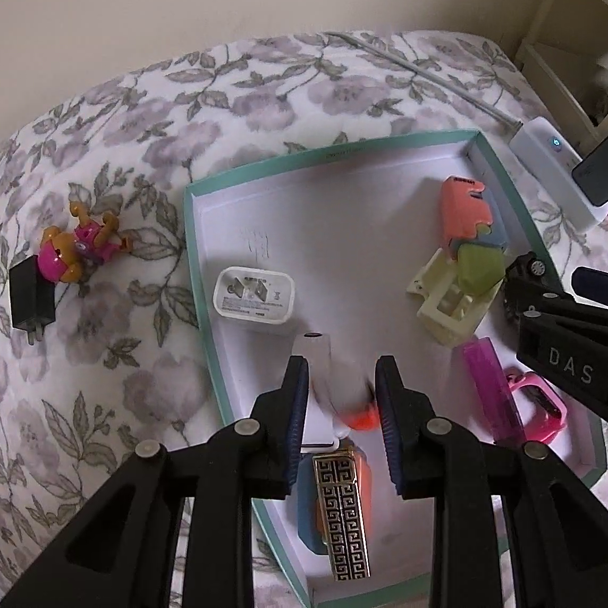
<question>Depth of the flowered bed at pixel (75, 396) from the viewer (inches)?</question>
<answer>6.9 inches</answer>
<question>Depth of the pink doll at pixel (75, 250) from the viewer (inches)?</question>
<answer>7.4 inches</answer>
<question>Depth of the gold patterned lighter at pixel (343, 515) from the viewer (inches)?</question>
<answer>5.2 inches</answer>
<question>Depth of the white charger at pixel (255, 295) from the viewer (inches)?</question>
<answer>6.5 inches</answer>
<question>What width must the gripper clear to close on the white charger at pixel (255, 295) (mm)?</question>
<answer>28 millimetres</answer>
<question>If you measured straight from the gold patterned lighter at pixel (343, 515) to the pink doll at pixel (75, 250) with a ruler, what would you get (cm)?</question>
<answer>25.2 centimetres</answer>
